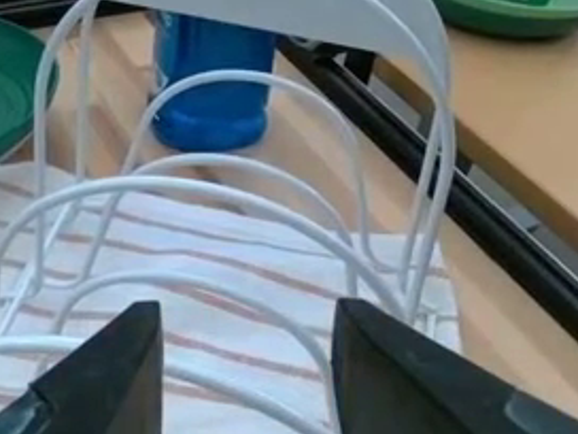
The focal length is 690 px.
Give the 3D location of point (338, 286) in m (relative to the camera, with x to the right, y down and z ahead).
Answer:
(0.031, 0.045, 0.455)

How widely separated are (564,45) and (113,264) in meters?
0.53

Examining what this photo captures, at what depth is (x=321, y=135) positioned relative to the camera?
579 millimetres

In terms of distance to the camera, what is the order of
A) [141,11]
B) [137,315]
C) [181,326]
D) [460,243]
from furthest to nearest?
[141,11], [460,243], [181,326], [137,315]

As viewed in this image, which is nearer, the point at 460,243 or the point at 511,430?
the point at 511,430

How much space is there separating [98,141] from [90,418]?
0.49 meters

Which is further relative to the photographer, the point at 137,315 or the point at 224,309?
the point at 224,309

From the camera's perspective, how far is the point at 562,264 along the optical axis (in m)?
0.47

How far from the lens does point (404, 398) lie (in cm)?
8.1

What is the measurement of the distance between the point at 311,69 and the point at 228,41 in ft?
0.59

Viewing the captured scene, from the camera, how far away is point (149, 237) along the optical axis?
0.46 meters

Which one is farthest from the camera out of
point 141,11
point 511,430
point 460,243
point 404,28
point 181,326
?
point 141,11

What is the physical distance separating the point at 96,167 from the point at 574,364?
1.142 feet

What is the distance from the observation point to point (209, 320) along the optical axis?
16.50 inches

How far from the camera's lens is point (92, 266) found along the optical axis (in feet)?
1.41

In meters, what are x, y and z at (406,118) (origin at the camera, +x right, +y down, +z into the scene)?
(0.102, -0.088, 0.633)

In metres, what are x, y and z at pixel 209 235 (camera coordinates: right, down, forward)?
(-0.056, 0.012, 0.471)

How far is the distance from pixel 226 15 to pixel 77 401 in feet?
0.95

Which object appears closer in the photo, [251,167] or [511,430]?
[511,430]

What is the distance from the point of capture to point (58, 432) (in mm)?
61

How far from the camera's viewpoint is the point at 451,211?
51.9 centimetres

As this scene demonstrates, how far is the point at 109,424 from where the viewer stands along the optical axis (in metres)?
0.06

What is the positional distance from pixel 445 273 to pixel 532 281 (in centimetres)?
5.6
